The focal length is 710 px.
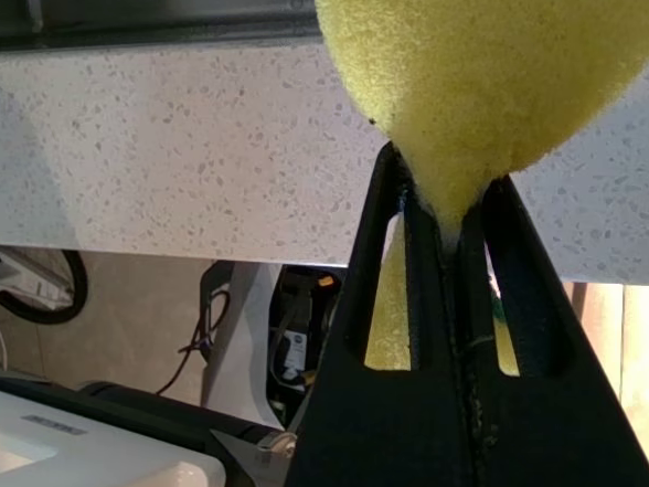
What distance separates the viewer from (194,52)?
33.9 cm

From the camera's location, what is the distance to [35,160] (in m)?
0.390

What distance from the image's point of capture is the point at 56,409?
46.6cm

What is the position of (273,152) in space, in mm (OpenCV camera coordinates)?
(-24, -43, 336)

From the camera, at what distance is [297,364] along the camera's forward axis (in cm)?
121.6

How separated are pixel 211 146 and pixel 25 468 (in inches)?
7.28

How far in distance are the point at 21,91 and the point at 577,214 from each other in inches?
11.48

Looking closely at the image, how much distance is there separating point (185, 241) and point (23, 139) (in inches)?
4.30

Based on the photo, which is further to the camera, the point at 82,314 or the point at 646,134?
the point at 82,314

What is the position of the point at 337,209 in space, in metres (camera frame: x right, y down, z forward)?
(0.006, -0.016, 0.331)

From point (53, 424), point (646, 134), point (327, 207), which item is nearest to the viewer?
point (646, 134)

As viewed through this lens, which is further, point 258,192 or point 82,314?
point 82,314

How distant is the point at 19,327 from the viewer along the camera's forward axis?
1663 millimetres

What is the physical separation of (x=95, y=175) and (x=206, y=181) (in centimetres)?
6.7

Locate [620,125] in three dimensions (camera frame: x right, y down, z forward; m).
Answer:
(0.118, -0.047, 0.273)

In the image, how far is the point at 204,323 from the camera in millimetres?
1243

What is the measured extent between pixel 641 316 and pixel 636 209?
101.8 cm

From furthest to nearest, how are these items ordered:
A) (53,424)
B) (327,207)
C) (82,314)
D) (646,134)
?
(82,314)
(53,424)
(327,207)
(646,134)

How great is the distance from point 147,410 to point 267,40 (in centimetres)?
30.0

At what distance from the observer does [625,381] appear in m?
1.223

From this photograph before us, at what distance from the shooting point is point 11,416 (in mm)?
442

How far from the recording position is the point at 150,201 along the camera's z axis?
370 millimetres

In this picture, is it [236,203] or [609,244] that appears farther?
[236,203]
